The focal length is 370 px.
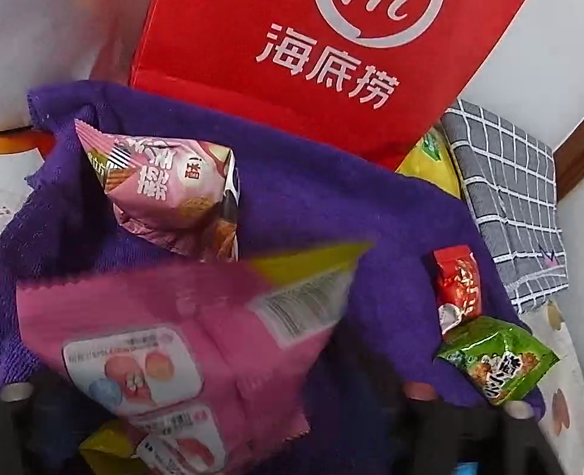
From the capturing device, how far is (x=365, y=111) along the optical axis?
24.1 centimetres

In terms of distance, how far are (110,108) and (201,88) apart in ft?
0.187

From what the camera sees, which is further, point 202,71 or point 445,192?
point 445,192

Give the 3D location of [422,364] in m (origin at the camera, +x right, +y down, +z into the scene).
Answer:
(0.089, 0.082, 0.222)

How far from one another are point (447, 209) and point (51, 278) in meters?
0.307

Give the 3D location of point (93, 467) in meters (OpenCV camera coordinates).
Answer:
(-0.055, 0.071, 0.083)

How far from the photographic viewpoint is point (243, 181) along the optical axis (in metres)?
0.230

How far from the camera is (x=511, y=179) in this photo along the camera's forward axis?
410mm

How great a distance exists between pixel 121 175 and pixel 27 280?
50mm

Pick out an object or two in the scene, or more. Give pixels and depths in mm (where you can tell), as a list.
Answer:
- green packet (499, 363): 209 mm
- purple towel (344, 214): 268 mm
- smaller pink snack bag (164, 190): 129 mm
- yellow wrapper (110, 457)
- red candy (457, 286): 257 mm
- large pink packet (176, 345): 77 mm

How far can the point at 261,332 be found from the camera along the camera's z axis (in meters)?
0.087

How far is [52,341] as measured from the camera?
7.0 centimetres

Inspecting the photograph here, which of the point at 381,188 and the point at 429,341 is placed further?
the point at 381,188

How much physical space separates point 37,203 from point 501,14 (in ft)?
0.958

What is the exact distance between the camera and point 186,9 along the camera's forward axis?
0.160m

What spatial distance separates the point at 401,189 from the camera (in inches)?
11.49

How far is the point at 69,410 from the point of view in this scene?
2.61 inches

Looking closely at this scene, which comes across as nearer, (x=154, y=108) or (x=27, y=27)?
(x=27, y=27)
